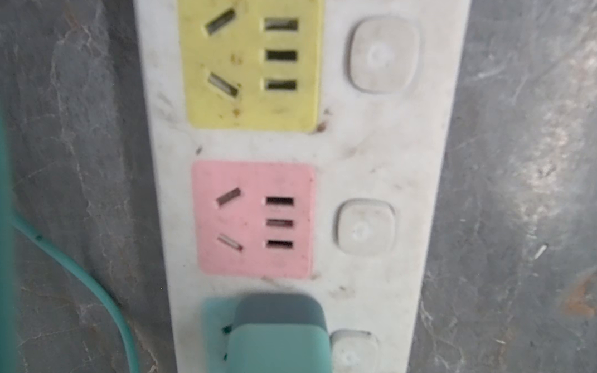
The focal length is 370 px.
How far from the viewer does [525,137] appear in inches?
4.88

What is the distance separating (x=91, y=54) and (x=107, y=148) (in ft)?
0.099

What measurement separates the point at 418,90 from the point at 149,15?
0.066m

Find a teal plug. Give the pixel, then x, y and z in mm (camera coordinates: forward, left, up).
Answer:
(278, 359), at (89, 5, -39)

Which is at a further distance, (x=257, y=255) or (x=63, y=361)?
(x=63, y=361)

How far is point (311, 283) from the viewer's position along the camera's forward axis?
11.1 centimetres

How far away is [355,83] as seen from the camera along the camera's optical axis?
3.54 inches

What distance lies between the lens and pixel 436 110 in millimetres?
92

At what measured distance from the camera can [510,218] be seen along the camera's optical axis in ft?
0.440

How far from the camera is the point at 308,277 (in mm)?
111

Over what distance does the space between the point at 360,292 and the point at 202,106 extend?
6.7 centimetres

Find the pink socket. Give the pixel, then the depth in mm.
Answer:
(252,221), 105 mm

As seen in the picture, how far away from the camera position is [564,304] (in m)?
0.145

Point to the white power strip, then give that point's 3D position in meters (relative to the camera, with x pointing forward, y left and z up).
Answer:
(385, 139), at (0.095, -0.022, 0.011)

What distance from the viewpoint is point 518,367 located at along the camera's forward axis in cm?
15.7

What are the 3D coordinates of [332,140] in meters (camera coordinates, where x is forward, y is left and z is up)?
(0.096, -0.008, 0.011)

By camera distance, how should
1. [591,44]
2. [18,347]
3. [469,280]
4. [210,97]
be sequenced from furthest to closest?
[18,347] → [469,280] → [591,44] → [210,97]

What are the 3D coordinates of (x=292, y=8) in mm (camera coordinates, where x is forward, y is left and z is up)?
(85, 2, 38)

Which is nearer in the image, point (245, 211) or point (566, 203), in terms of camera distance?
point (245, 211)

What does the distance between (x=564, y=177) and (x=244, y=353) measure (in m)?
0.115
